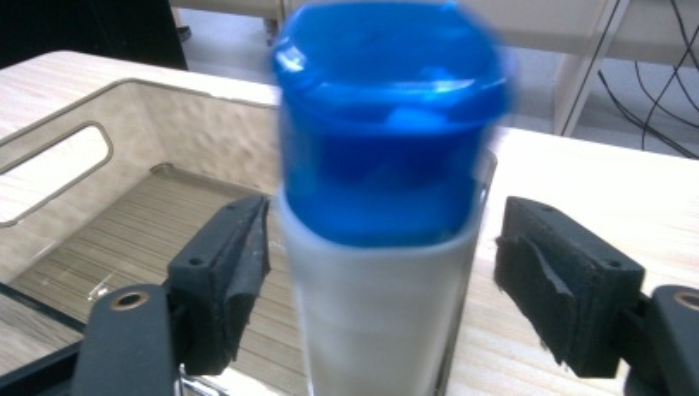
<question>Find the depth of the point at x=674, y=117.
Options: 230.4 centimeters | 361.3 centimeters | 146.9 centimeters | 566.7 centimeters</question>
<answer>146.9 centimeters</answer>
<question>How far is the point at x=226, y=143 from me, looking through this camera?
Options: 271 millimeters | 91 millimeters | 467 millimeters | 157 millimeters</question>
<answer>271 millimeters</answer>
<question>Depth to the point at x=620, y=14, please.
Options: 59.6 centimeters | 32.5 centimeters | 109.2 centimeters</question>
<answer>109.2 centimeters</answer>
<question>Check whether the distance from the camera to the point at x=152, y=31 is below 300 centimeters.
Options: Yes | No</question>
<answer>Yes</answer>
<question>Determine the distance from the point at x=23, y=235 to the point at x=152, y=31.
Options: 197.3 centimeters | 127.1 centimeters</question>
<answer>127.1 centimeters</answer>
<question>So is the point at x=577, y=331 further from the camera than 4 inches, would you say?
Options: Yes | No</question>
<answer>No</answer>
